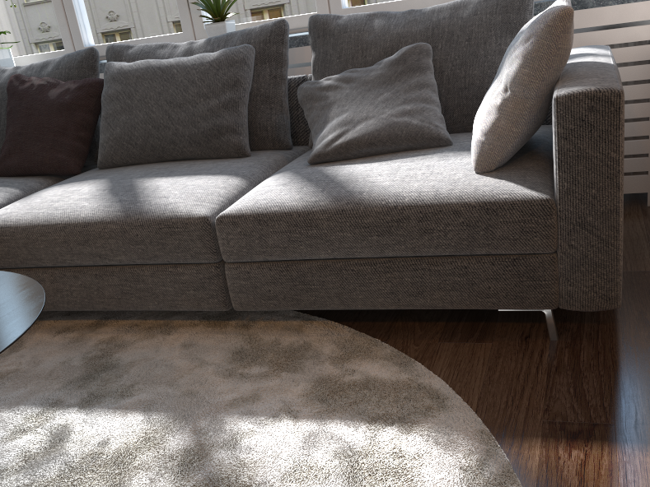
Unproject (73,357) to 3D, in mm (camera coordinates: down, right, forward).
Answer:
(358, -787, 2269)

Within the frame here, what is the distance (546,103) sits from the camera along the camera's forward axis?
6.55 ft

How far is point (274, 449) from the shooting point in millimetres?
1614

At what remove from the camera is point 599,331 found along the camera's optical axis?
1.95 metres

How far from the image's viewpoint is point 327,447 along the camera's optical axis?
159cm

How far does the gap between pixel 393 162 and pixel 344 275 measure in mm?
429

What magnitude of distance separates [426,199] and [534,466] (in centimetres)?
77

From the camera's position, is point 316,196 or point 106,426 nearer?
point 106,426

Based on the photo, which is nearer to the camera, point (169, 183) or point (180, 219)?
point (180, 219)

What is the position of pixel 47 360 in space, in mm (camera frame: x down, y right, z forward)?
(368, -871, 2272)

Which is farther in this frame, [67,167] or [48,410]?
[67,167]

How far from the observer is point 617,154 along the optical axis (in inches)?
68.0

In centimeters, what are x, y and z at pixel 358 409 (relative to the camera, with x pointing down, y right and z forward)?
(40, 8, 173)

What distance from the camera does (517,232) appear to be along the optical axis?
184cm

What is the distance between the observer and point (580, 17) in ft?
9.02

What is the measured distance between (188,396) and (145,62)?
1541mm

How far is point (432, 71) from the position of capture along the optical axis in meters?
2.53

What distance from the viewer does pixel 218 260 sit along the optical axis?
217 centimetres

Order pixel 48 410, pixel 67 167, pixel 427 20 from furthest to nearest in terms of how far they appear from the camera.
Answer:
pixel 67 167
pixel 427 20
pixel 48 410

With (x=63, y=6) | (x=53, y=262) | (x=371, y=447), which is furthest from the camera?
(x=63, y=6)

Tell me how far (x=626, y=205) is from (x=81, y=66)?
7.62 ft

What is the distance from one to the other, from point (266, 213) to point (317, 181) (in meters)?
0.22

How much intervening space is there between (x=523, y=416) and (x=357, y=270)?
24.7 inches
